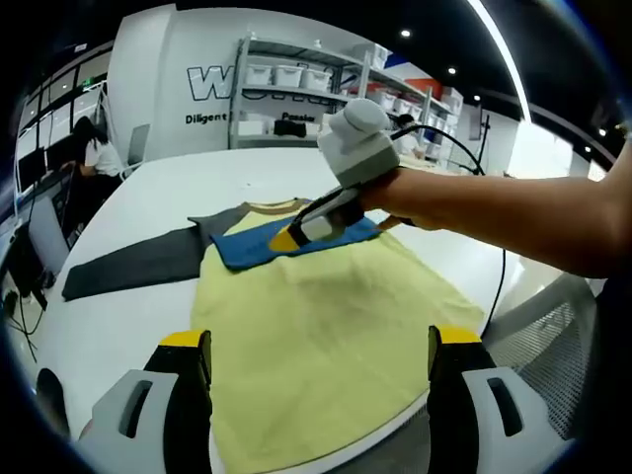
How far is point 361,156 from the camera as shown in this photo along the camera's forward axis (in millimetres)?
176

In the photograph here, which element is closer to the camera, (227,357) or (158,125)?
(227,357)

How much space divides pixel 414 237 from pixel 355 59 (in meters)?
2.64

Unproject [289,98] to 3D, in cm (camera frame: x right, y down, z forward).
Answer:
(-42.1, -187.4, 237.1)

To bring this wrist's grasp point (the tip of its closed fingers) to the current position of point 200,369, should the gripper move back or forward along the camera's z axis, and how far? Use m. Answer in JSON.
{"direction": "back", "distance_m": 0.059}

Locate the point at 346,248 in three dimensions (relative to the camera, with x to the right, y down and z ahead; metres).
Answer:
(0.042, 0.019, 0.348)

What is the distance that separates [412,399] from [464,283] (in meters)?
0.24

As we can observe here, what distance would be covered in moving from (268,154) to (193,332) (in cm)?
94.9

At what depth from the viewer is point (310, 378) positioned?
162 millimetres

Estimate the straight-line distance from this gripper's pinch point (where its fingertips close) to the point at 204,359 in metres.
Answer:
0.07

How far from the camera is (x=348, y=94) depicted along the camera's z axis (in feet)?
7.62

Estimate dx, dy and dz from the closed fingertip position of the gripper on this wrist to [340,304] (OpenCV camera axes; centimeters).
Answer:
(2.6, 3.1, 12.2)

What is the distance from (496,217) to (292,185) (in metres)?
0.52

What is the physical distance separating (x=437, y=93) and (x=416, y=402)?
5667mm

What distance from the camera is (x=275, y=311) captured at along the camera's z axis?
223 millimetres

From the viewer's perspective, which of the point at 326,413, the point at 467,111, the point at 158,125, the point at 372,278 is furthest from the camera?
the point at 467,111

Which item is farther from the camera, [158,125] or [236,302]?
[158,125]

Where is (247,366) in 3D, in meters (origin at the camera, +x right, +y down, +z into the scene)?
(-0.069, 0.121, 0.161)

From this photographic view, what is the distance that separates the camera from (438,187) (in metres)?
0.16

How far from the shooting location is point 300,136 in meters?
2.12

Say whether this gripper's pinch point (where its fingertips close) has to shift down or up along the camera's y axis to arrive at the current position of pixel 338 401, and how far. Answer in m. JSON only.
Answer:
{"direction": "down", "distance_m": 0.096}

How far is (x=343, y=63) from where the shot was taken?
6.891 ft

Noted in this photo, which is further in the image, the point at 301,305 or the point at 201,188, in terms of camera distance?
the point at 201,188

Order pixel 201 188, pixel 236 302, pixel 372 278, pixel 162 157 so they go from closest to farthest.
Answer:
pixel 236 302, pixel 372 278, pixel 201 188, pixel 162 157

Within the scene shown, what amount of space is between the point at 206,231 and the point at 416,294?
34.2 centimetres

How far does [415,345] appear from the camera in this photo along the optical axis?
0.664 feet

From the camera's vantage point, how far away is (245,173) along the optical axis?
2.081ft
